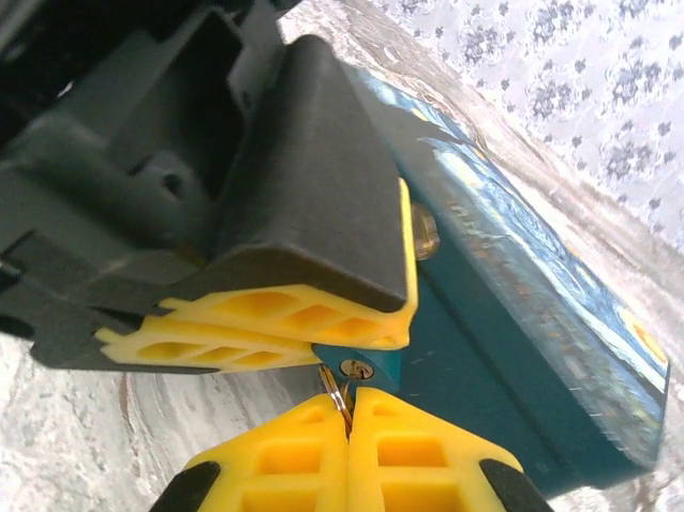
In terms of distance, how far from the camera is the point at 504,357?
11.7 cm

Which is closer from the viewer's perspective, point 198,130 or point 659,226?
point 198,130

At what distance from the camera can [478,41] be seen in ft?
1.769

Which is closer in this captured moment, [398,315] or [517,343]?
[398,315]

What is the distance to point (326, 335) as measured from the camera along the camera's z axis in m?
0.082

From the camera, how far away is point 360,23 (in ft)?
1.661

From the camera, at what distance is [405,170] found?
136mm

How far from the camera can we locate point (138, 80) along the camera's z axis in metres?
0.043

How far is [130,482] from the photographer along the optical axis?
141 mm

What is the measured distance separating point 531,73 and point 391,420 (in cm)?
55.9

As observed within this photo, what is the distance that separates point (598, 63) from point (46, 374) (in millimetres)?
578

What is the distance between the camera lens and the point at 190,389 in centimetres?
16.7

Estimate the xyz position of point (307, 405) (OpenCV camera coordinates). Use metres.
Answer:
(-0.007, 0.030, 0.083)

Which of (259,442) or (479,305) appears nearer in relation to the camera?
(259,442)

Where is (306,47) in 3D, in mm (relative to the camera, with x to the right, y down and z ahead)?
(-7, -41, 81)

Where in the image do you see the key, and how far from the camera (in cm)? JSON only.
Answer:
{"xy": [335, 395], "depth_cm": 8.8}

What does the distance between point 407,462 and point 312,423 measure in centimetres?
1.8

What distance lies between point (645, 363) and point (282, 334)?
153 mm
